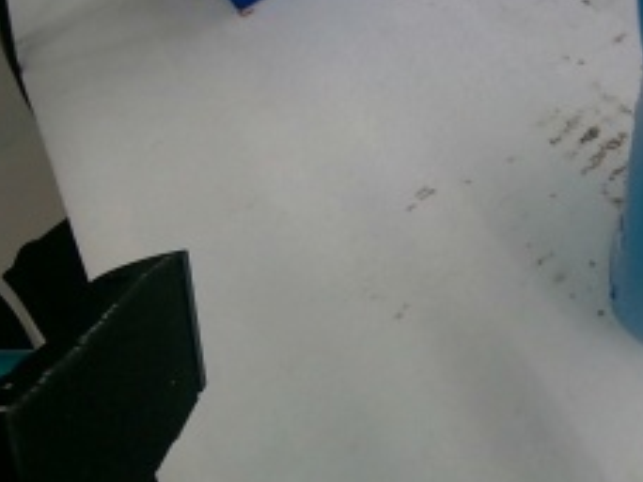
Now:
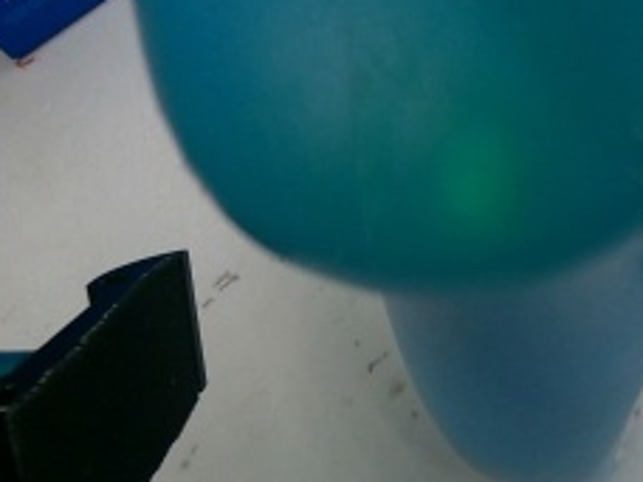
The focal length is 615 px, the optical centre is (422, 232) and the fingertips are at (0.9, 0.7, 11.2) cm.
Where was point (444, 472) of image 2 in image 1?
[588, 333]
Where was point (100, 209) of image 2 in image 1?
[320, 131]
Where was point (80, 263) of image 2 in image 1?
[306, 170]
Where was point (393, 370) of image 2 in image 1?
[558, 265]
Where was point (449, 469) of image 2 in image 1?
[593, 331]
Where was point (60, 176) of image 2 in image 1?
[285, 104]
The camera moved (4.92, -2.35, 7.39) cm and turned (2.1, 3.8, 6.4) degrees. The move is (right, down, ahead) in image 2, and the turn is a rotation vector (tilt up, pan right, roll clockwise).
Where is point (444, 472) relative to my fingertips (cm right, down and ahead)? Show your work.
Match in image 1: (588, 333)
Lens distortion: small
Without the rotation = (588, 333) rotated by (-2.1, -3.8, -6.4) degrees = (557, 338)
Parallax in y = 338 - 472 = -134 px
Pixels from centre = 338 - 232 = 106 px
Depth = (focal length * move down - pixels from centre * move ahead) / parallax = (615 * (-2.35) - 106 * 7.39) / (-134) = (-1445.25 - 783.34) / (-134) = -2228.59 / (-134) = 16.6 cm
Right of the camera = (x - centre x) * depth / focal length = (444 - 422) * 16.6 / 615 = 0.6 cm
Down from the camera = (y - centre y) * depth / focal length = (472 - 232) * 16.6 / 615 = 6.5 cm
From the fingertips = (right, down, depth) - fingertips = (0.6, 6.5, 16.6) - (0.9, 0.7, 11.2) = (-0.3, 5.8, 5.4) cm
Between the fingers? no
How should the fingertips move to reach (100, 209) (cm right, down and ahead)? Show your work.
Match in image 1: (320, 131)
Lens distortion: small
Without the rotation = (320, 131) rotated by (-2.1, -3.8, -6.4) degrees = (269, 167)
Parallax in x = 269 - 100 = 169 px
Pixels from centre = 269 - 422 = -153 px
Depth = (focal length * move right - pixels from centre * move ahead) / parallax = (615 * 4.92 - (-153) * 7.39) / 169 = (3025.8 - (-1130.67)) / 169 = 4156.47 / 169 = 24.6 cm
Right of the camera = (x - centre x) * depth / focal length = (100 - 422) * 24.6 / 615 = -12.9 cm
Down from the camera = (y - centre y) * depth / focal length = (209 - 232) * 24.6 / 615 = -0.9 cm
From the fingertips = (right, down, depth) - fingertips = (-12.9, -0.9, 24.6) - (0.9, 0.7, 11.2) = (-13.8, -1.6, 13.4) cm
Between the fingers? no
